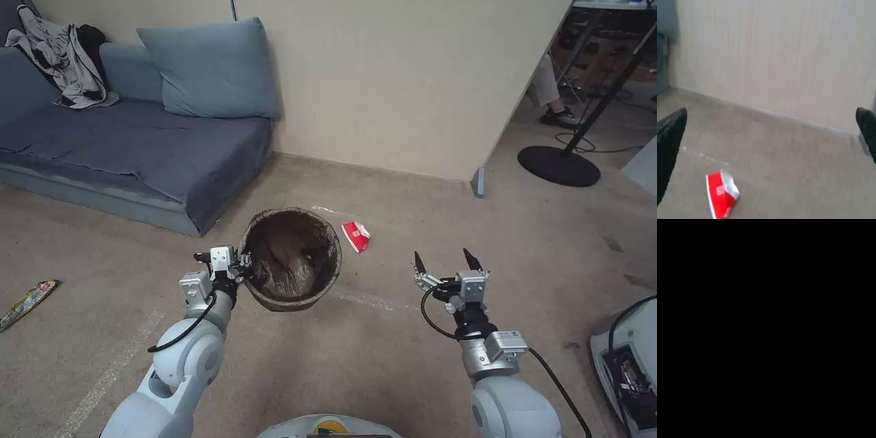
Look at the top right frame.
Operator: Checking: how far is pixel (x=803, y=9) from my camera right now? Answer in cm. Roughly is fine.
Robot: 95 cm
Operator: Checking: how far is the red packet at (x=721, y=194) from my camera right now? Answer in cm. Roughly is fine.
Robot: 62 cm
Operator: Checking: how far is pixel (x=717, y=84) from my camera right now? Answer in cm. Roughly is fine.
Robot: 119 cm
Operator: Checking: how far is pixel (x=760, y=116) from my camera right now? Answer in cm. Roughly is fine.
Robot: 112 cm
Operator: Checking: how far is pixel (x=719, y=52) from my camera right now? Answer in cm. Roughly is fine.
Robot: 112 cm
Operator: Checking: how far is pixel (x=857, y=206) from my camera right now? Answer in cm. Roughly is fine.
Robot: 72 cm
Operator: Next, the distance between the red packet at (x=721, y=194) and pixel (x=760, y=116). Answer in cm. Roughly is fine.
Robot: 53 cm
